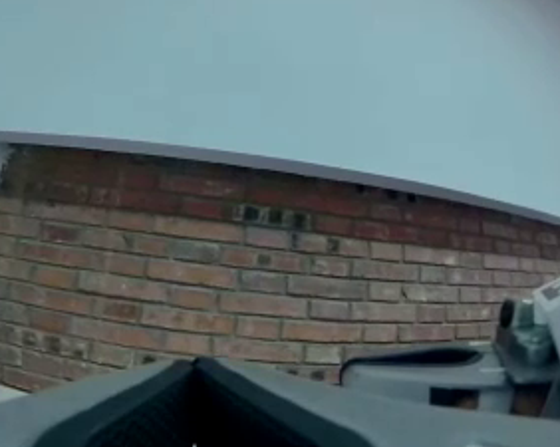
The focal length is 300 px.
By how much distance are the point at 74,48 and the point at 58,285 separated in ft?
2.025

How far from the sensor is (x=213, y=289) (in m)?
0.739

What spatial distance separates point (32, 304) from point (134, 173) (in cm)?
44.8

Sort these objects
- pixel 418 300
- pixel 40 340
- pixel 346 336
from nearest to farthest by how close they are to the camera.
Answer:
pixel 40 340 → pixel 346 336 → pixel 418 300

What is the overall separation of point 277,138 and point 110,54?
460 mm

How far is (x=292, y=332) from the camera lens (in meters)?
0.786

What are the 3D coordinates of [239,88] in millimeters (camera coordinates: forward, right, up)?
(677, -86, 323)

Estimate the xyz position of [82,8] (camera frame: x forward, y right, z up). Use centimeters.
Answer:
(58.0, -49.3, 59.1)

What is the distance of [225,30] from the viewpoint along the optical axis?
2.265 feet

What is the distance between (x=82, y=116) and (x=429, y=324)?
3.742 feet

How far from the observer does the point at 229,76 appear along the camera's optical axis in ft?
2.209

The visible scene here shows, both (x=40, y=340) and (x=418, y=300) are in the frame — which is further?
(x=418, y=300)

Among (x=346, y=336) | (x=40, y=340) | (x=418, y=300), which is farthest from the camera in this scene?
(x=418, y=300)

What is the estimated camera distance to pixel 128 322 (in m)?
0.659

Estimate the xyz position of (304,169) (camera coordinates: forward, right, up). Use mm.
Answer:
(750, 63, 132)

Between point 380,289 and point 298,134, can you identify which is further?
point 380,289

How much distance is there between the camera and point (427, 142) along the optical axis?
0.825 metres

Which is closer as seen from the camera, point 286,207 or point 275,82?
point 275,82

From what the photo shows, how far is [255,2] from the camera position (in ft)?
2.401

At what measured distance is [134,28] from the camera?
2.025ft

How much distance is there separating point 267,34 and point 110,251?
0.704 metres

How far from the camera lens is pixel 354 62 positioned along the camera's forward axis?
79.1 cm

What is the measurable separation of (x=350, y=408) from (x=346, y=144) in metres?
0.721
